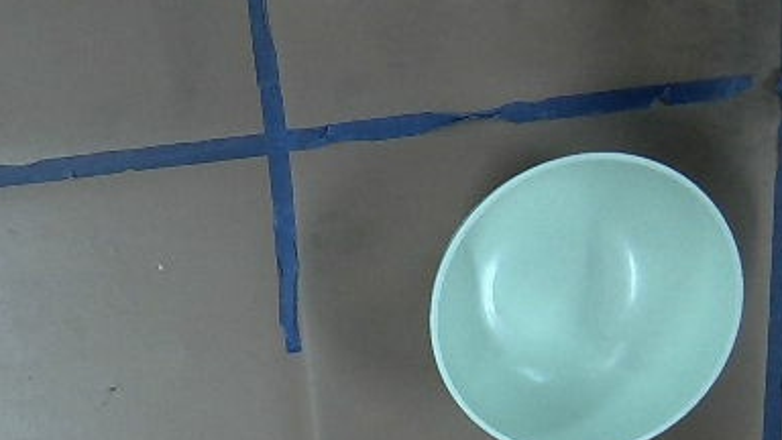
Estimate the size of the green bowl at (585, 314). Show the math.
Real size ≈ 13.4 cm
Edge pixels: (474, 418), (700, 192)
Apparent size = √((700 - 474)² + (418 - 192)²) = 320 px
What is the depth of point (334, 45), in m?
0.422
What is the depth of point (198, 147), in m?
0.433
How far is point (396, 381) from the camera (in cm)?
46.9
